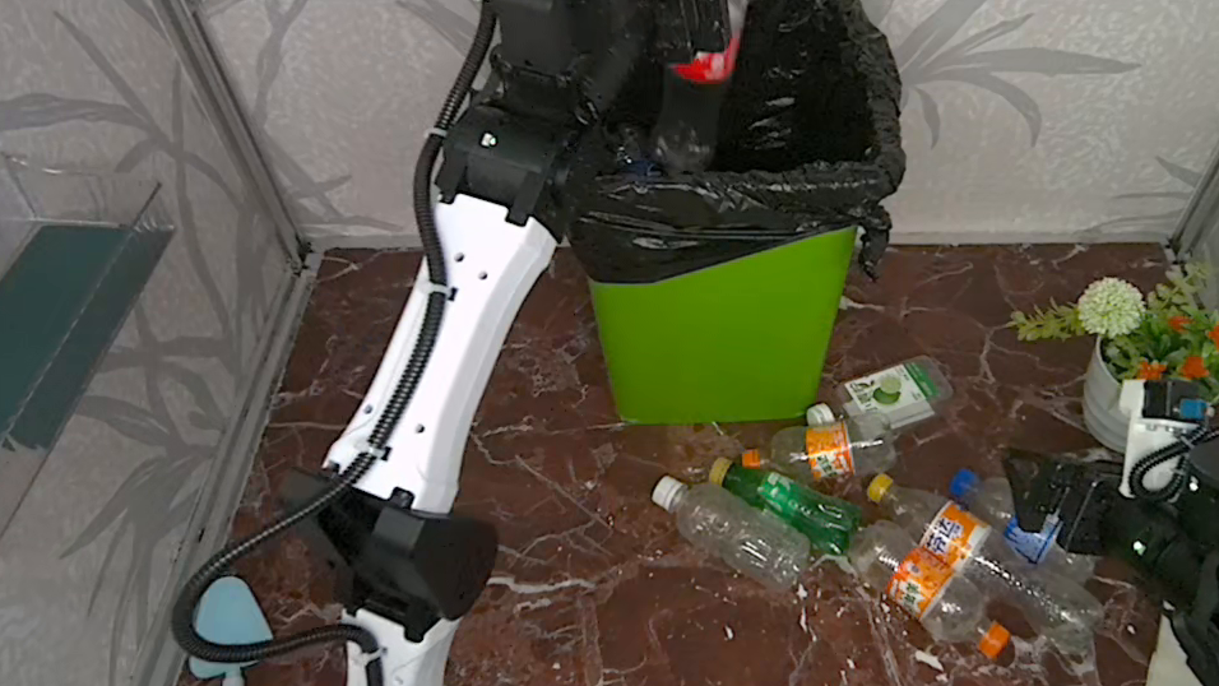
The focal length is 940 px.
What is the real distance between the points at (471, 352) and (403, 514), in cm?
9.7
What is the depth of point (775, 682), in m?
0.88
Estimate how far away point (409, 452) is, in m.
0.52
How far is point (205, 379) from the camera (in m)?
1.08
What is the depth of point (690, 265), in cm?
83.3
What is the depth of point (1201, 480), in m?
0.61
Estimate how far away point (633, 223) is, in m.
0.77
